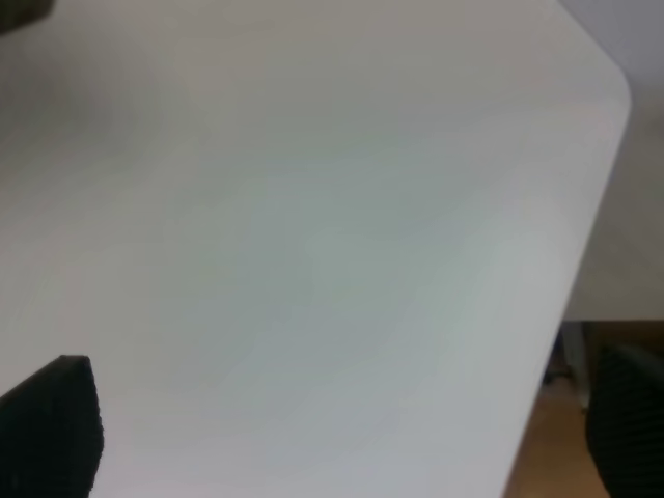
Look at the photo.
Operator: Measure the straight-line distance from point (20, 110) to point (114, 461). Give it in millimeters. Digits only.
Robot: 139
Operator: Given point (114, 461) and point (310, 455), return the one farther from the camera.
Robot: point (310, 455)
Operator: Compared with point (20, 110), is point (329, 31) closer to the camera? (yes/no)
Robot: no
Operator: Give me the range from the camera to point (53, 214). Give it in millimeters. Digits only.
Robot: 245
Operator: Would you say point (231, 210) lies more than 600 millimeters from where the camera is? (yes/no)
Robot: no
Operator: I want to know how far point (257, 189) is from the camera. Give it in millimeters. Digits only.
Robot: 293
